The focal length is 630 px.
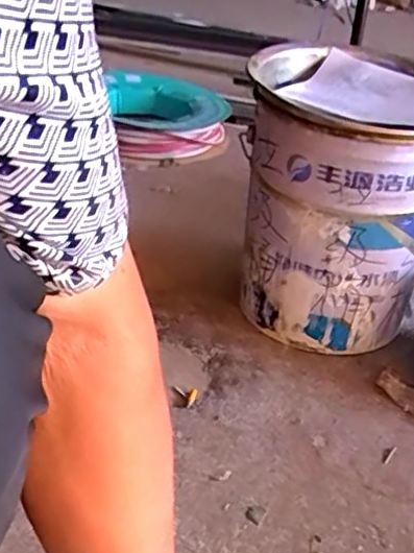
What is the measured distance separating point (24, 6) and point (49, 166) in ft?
0.151

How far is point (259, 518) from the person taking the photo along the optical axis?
0.658 metres

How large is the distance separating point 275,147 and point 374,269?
20.7cm

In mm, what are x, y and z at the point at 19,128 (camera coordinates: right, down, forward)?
(-52, -41, 185)

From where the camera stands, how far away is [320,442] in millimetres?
757

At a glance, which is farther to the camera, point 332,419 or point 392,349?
point 392,349

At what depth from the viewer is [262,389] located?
2.734ft

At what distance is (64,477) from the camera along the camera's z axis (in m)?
0.315

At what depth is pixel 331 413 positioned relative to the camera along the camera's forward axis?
0.804m

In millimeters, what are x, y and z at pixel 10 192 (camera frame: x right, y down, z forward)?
(-59, -25, 198)

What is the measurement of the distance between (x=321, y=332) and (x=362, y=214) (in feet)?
0.619

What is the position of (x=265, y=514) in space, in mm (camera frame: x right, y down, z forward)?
(63, 259, 662)

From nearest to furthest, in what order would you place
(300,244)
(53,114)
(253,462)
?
1. (53,114)
2. (253,462)
3. (300,244)

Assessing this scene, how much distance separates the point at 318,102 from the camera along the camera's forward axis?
82.0 cm

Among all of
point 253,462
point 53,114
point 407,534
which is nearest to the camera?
point 53,114

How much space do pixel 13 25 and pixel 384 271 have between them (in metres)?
0.728

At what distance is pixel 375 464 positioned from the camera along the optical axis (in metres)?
0.730

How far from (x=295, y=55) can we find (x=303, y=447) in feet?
1.818

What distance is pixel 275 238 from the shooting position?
862 millimetres

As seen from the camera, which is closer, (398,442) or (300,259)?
(398,442)

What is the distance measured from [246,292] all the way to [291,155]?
0.792 feet

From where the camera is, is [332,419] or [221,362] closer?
[332,419]

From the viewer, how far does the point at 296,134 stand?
77.8 cm
